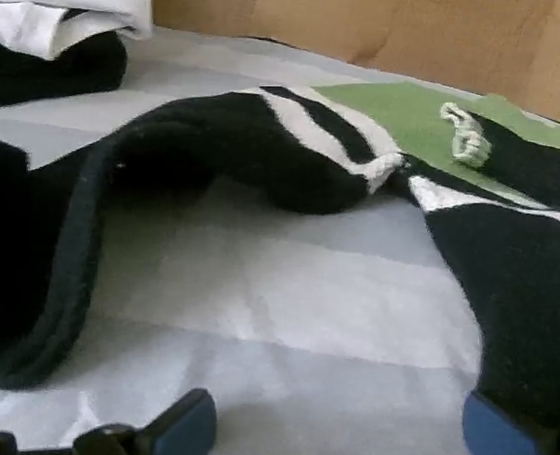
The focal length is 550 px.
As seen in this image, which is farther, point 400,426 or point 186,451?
point 400,426

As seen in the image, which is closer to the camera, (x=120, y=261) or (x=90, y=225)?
(x=90, y=225)

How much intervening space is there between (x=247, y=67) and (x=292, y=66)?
0.046 metres

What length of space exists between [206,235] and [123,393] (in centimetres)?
8.7

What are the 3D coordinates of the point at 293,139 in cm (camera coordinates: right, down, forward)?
(0.6, -3.9, 24.2)

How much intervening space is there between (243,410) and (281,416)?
1.3 centimetres

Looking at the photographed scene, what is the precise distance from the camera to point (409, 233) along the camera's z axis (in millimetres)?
273

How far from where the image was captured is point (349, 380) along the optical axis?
191mm

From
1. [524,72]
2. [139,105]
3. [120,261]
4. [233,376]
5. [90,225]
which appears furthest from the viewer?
[524,72]

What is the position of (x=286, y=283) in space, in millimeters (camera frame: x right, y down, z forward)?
(3, 23, 225)

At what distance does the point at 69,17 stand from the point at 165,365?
0.222m

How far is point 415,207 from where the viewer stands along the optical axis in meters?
0.292

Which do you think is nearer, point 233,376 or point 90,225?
point 90,225

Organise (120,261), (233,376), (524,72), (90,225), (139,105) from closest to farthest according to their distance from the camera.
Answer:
(90,225) → (233,376) → (120,261) → (139,105) → (524,72)

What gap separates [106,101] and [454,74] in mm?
337

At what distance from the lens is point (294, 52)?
47.2cm

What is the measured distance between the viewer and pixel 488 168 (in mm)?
313

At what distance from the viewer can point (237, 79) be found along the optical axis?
38.4 cm

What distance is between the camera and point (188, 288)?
0.688 ft

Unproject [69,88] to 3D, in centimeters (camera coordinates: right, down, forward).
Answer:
(-12.8, -8.4, 30.7)

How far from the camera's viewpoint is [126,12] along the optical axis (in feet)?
1.011

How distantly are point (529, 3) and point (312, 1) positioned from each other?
0.676 feet

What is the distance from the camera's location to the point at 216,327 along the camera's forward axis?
197mm
